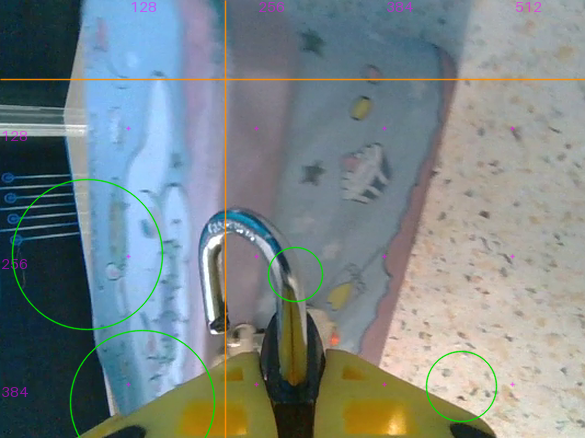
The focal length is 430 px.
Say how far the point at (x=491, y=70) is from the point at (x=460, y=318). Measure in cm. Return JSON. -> {"answer_cm": 7.1}
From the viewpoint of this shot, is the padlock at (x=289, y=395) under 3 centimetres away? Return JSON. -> {"answer": false}
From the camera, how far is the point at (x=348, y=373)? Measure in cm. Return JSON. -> {"answer_cm": 8.1}
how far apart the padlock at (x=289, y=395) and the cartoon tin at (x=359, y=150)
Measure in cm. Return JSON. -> {"answer_cm": 6.3}
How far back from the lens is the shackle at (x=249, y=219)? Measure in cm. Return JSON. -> {"answer_cm": 7.8}
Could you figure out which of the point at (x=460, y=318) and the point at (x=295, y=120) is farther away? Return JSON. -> {"answer": "point at (x=460, y=318)"}
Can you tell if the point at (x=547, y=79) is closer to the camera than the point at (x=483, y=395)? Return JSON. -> {"answer": true}
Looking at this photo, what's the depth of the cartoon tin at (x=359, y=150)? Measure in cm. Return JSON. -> {"answer_cm": 11.0}
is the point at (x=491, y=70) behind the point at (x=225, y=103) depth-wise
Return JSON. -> {"answer": true}
